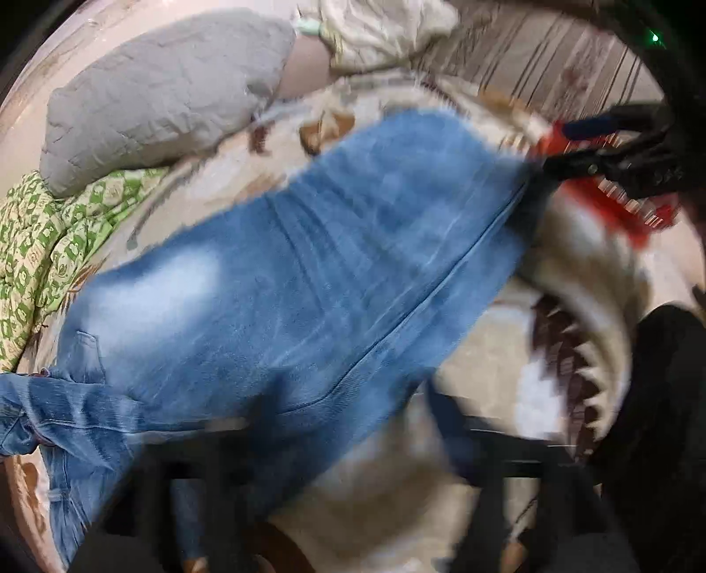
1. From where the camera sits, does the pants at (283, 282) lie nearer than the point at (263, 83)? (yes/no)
yes
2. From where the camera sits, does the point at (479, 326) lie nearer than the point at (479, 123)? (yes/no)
yes
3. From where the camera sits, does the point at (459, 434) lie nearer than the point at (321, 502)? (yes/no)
yes
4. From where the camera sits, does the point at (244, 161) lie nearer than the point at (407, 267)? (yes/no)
no
